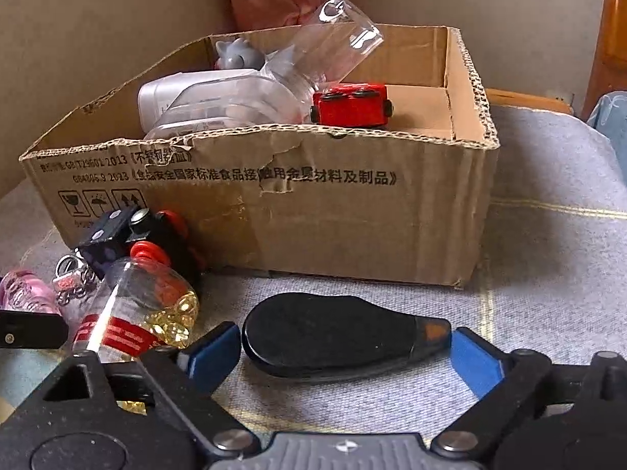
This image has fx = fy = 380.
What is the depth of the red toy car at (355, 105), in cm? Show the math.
True span ≈ 5.3 cm
Opposite edges: (313, 104), (393, 107)
Apparent span = √((393 - 313)² + (107 - 104)²) = 80 px
Distance = focal length × true span / apparent span = 380 × 5.3 / 80 = 25.2 cm
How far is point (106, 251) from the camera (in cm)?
14.5
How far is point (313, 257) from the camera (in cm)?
17.2
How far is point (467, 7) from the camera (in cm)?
85.6
